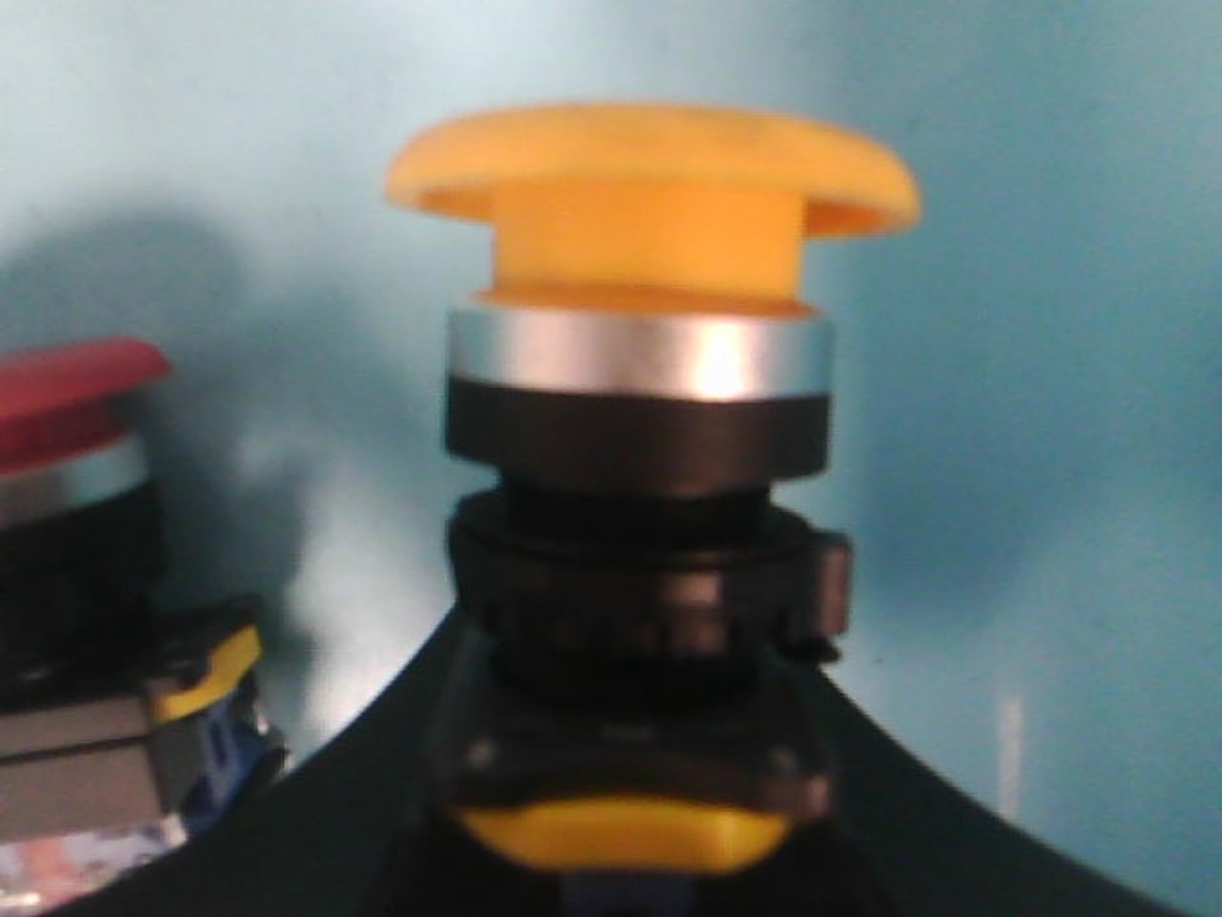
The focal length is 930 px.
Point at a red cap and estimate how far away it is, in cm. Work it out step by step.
Pixel: (58, 390)
Edge pixels: (74, 345), (90, 447)
Size in the image = sqrt((90 - 74)^2 + (447 - 345)^2) = 103 px
Actual size ≈ 1.4 cm
Distance from the camera = focal length * actual size / size in the image = 930 * 1.4 / 103 = 12.6 cm
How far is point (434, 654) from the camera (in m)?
0.096
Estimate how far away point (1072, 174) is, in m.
0.144
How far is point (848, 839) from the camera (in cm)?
6.9
